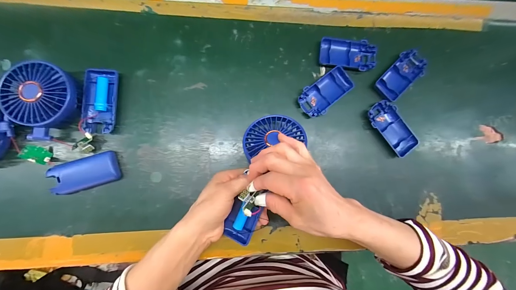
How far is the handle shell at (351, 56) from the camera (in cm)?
36.5
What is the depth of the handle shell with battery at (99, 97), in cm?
32.5
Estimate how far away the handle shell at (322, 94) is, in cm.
36.1
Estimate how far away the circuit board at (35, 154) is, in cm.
30.8
